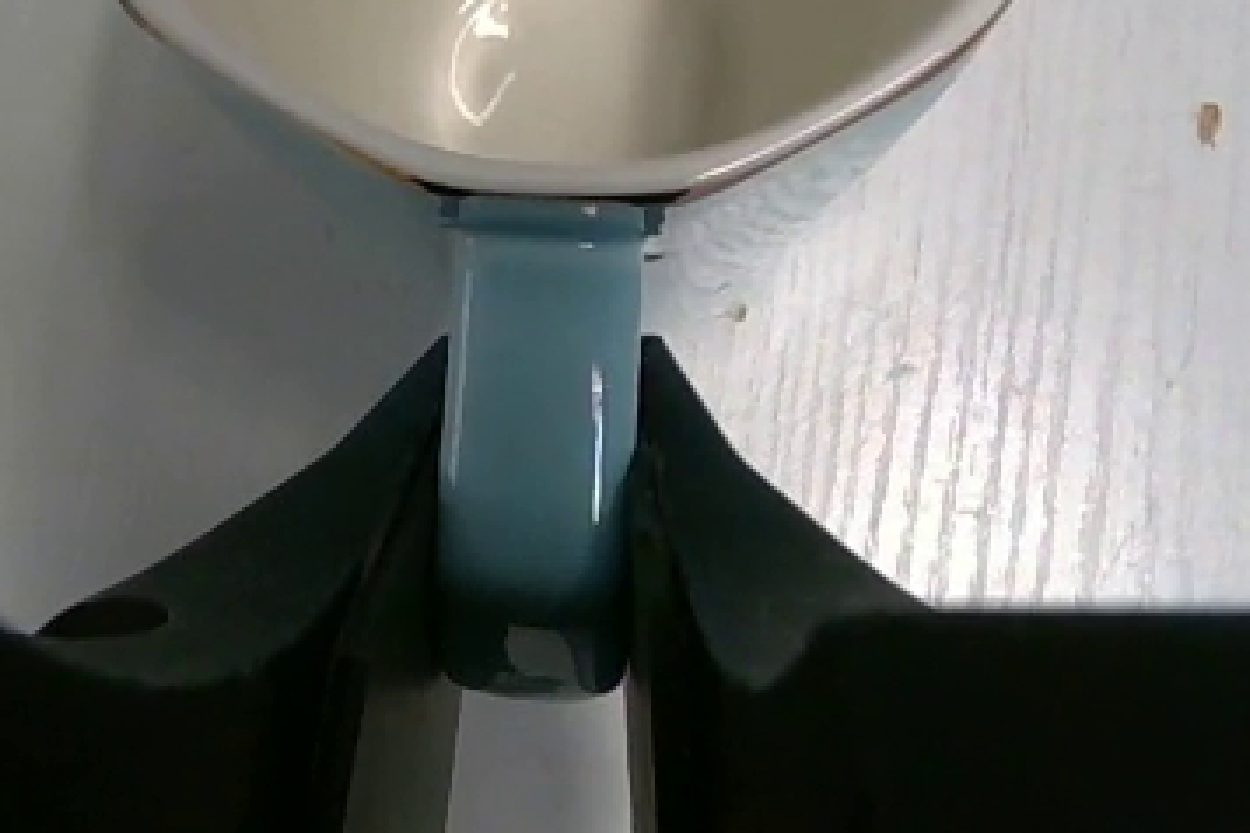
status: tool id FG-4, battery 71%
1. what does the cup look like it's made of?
glazed ceramic
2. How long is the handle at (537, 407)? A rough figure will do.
roughly 4 cm
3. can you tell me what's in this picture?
a dark gripper is closed around the blue handle of a cup with a cream inside, sitting on a pale surface.
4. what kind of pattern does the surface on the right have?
wood grain lines
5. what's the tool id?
FG-4
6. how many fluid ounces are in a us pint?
16 fluid ounces
